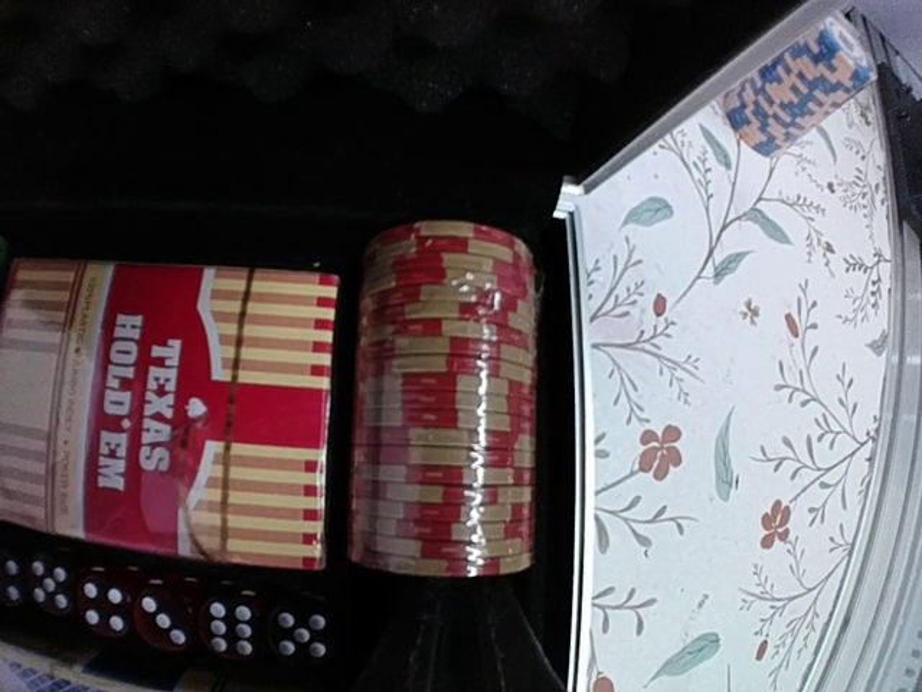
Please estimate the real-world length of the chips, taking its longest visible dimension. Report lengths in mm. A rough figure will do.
67
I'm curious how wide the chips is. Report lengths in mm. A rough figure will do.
35
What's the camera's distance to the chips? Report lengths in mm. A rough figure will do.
85
